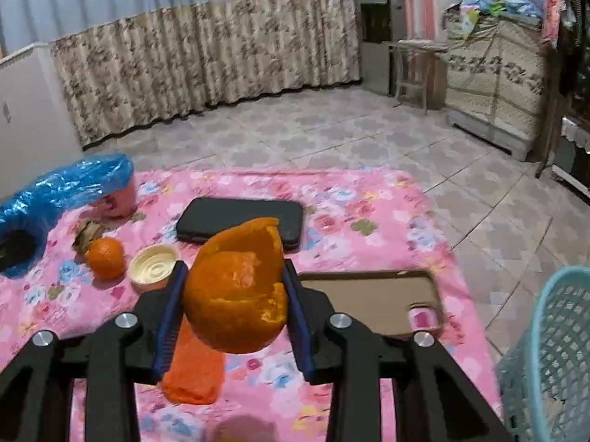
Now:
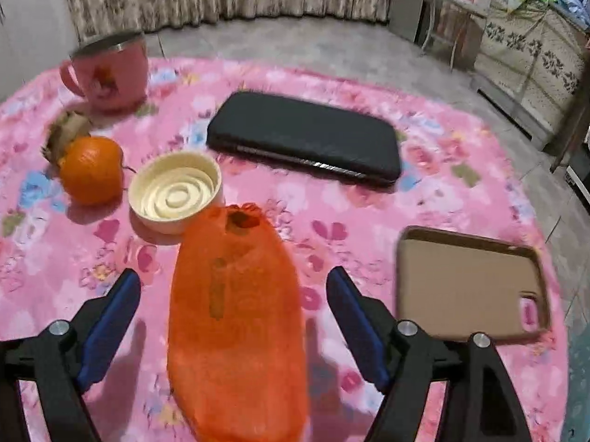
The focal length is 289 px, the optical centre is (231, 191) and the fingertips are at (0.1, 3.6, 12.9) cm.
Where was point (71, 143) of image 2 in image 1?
[91, 241]
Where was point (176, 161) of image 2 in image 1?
[156, 250]
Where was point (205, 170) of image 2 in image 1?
[173, 254]
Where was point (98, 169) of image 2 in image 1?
[109, 257]
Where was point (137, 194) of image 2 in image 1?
[134, 271]
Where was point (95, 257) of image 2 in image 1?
[111, 307]
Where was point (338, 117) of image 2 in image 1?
[261, 207]
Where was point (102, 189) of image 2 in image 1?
[112, 269]
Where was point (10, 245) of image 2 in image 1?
[56, 304]
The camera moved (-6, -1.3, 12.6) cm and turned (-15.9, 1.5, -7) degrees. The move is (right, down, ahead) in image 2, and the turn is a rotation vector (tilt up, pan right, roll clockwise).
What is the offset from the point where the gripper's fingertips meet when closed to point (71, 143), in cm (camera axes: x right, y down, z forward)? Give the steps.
Match in image 1: (91, 241)
Lens distortion: too large to triangulate
Depth by eye ≈ 19.6 cm
Right of the camera ≈ -12.4 cm
Down from the camera ≈ -3.7 cm
From the fingertips = (right, down, depth) - fingertips = (-12.4, -3.7, 19.6) - (0.1, 3.6, 12.9) = (-12.5, -7.3, 6.7) cm
Between the fingers? no
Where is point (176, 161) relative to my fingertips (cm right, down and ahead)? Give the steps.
Match in image 1: (156, 250)
Lens distortion: too large to triangulate
Depth by eye ≈ 19.9 cm
Right of the camera = (x - centre x) × depth / focal length = (176 - 231) × 19.9 / 289 = -3.8 cm
Down from the camera = (y - centre y) × depth / focal length = (161 - 191) × 19.9 / 289 = -2.1 cm
From the fingertips = (right, down, depth) - fingertips = (-3.8, -2.1, 19.9) - (0.1, 3.6, 12.9) = (-3.9, -5.7, 7.0) cm
Between the fingers? no
